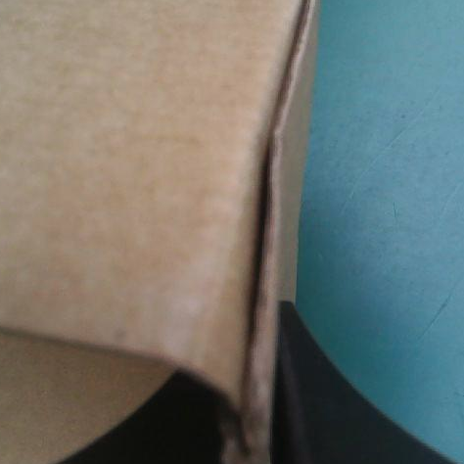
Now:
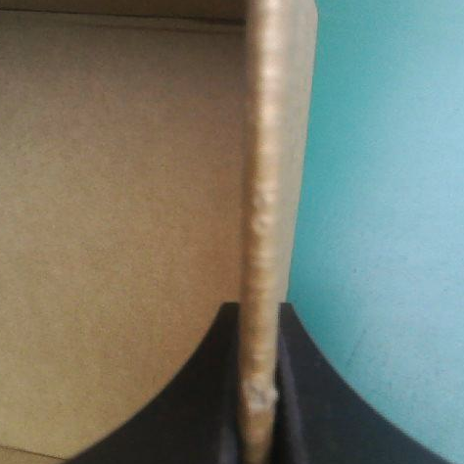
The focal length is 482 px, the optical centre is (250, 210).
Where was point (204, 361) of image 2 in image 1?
on the gripper
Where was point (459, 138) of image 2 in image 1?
out of view
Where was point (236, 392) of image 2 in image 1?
on the gripper
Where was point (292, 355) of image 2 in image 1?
on the gripper
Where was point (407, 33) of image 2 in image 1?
out of view
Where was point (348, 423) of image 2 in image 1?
on the gripper
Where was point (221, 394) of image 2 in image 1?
on the gripper
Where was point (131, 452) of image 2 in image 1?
on the gripper
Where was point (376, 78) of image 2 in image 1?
out of view
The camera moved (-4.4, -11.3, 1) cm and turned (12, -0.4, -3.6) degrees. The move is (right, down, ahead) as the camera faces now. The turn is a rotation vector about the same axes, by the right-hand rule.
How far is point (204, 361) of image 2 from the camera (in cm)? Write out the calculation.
In image 1: it moves with the camera, so can't triangulate
Depth by eye ≈ 8.9 cm
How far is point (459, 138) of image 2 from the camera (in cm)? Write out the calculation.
In image 1: out of view, so can't triangulate
Depth by eye ≈ 34.1 cm
